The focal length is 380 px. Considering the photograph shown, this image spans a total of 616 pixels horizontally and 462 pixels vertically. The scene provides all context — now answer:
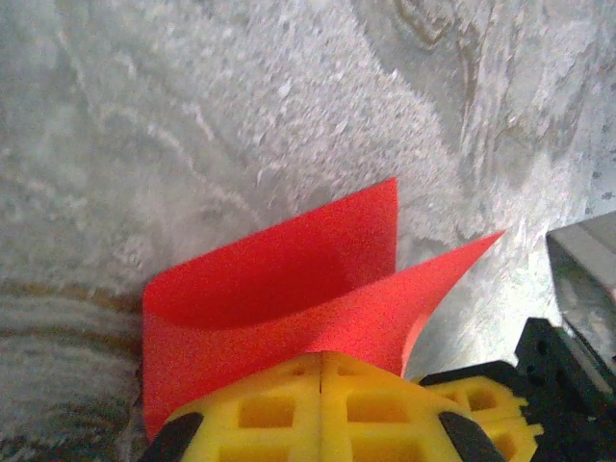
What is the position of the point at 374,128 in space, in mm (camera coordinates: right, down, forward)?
(19, -32, 117)

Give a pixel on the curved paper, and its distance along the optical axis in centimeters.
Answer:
(289, 298), 10.3 centimeters

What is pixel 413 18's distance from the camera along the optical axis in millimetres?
120

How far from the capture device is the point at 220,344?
0.088 metres

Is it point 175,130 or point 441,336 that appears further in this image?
point 441,336

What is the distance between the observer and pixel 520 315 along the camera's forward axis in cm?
32.6

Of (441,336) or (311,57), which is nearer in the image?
(311,57)

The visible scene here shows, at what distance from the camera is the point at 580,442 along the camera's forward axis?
120mm

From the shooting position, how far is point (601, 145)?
464 mm

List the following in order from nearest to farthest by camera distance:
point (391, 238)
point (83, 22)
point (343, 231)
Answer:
point (83, 22) < point (343, 231) < point (391, 238)

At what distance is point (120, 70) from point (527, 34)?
213 mm

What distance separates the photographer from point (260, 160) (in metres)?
0.087

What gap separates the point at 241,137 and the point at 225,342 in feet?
0.155

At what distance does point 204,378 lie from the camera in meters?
0.087

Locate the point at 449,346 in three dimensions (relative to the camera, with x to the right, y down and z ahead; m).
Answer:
(0.077, 0.064, 0.210)

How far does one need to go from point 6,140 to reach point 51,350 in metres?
0.035

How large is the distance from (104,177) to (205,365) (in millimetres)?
47

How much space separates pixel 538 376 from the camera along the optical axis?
0.502ft
